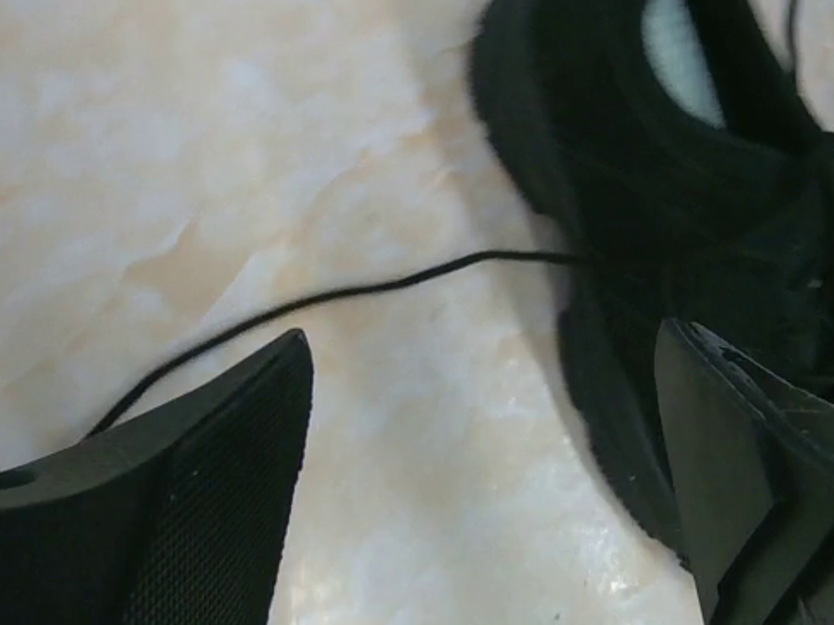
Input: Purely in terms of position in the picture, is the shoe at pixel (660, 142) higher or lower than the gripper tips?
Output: Higher.
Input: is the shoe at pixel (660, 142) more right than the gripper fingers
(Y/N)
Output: Y.
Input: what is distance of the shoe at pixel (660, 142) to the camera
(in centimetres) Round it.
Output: 24
